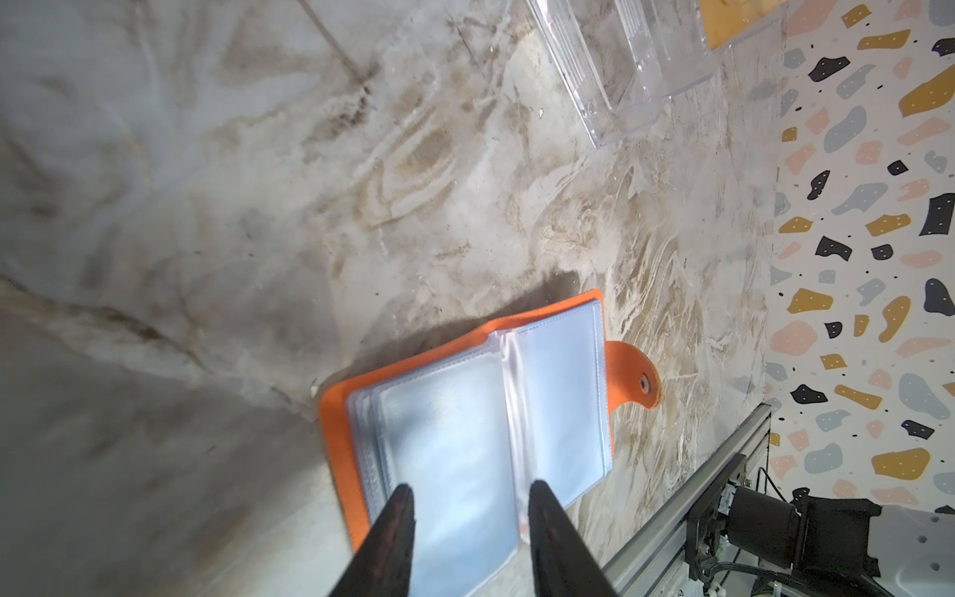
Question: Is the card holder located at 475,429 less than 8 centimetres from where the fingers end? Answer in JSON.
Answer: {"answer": true}

